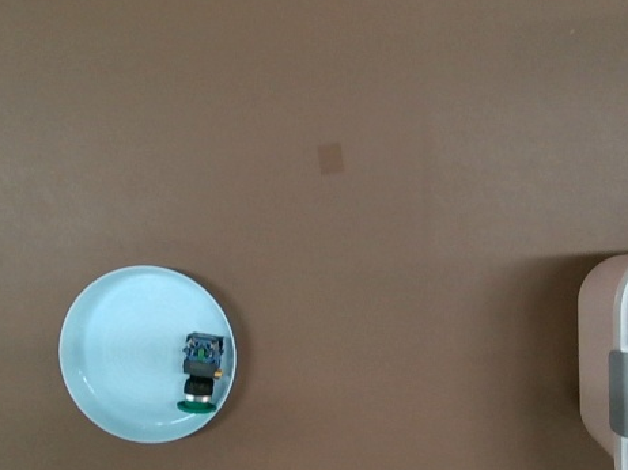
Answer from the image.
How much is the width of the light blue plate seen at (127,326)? My estimate is 18.4 centimeters.
